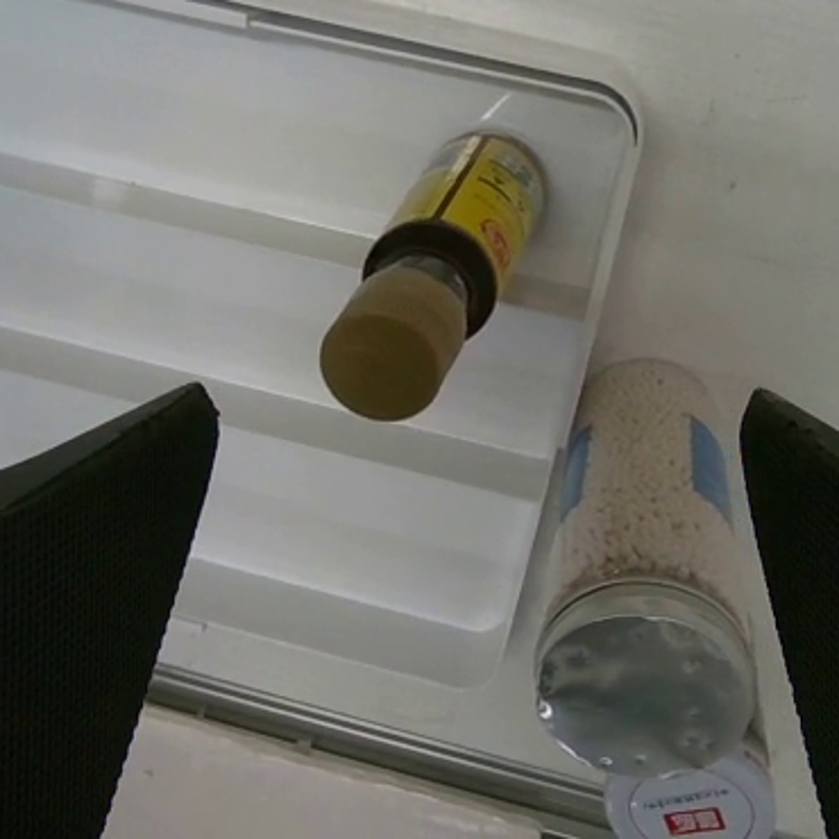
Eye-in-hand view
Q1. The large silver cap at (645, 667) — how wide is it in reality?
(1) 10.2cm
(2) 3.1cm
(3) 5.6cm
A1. (3)

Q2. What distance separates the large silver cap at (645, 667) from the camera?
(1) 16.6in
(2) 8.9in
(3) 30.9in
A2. (2)

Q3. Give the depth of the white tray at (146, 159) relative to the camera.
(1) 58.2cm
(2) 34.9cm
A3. (2)

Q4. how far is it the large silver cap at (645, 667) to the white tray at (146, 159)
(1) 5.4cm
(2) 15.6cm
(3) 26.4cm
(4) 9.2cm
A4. (3)

